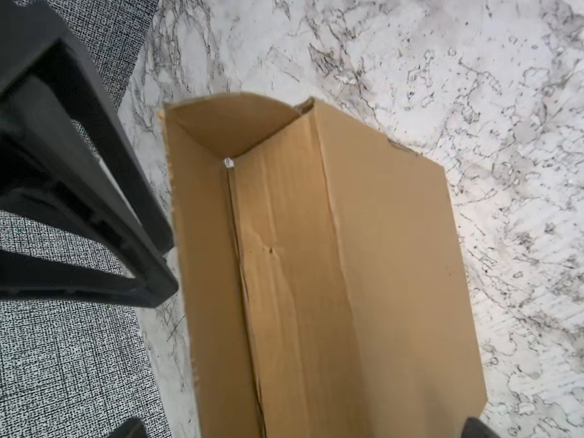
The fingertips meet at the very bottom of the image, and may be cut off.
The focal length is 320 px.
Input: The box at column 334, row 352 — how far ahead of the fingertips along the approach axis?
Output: 21 mm
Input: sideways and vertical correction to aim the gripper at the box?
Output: right 13 mm, up 10 mm
